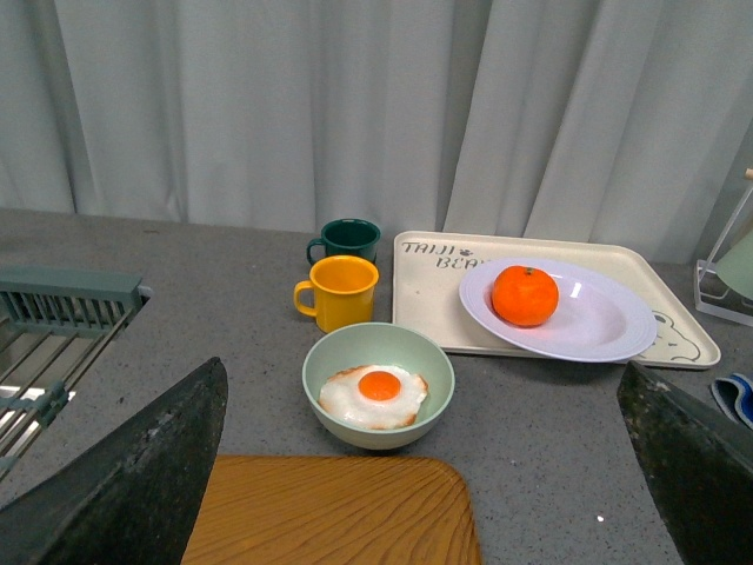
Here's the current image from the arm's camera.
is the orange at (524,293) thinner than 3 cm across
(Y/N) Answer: N.
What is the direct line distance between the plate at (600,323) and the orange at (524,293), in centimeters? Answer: ~13.1 cm.
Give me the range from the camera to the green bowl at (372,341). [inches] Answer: ~18.4 in.
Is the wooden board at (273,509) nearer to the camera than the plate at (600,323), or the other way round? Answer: The wooden board.
